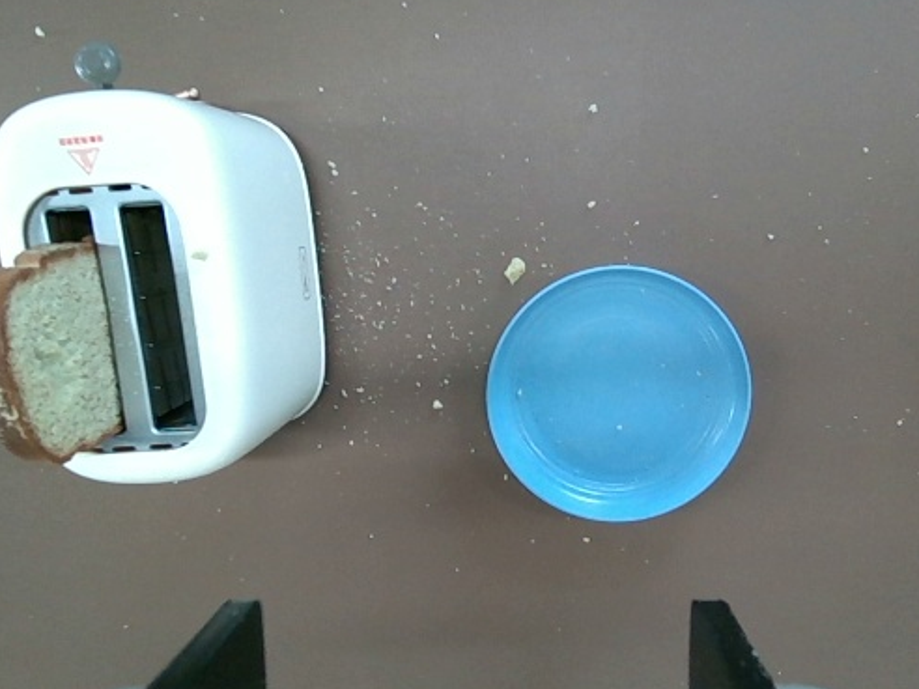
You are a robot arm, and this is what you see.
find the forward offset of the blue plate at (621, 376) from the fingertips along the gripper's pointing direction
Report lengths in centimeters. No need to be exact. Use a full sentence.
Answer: Along the gripper's pointing direction, the blue plate at (621, 376) lies ahead of the fingertips by 39 centimeters.
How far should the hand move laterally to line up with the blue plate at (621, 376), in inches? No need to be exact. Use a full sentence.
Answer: The off-center distance of the blue plate at (621, 376) from the gripper centerline is 3 inches right.
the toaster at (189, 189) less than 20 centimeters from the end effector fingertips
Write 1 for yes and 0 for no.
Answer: 0
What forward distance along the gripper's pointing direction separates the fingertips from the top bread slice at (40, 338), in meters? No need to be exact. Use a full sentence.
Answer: Projected onto the approach axis, the distance from the fingertips to the top bread slice at (40, 338) comes to 0.19 meters.
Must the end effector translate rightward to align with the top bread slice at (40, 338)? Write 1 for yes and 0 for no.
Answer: 0
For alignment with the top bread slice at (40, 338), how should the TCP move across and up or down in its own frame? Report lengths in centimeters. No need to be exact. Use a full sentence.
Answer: In gripper coordinates, pointing the fingers straight at the top bread slice at (40, 338) calls for a shift of 23 centimeters left and 5 centimeters up.
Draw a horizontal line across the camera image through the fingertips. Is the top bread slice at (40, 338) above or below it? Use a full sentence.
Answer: In the camera image, the top bread slice at (40, 338) is above the fingertips.
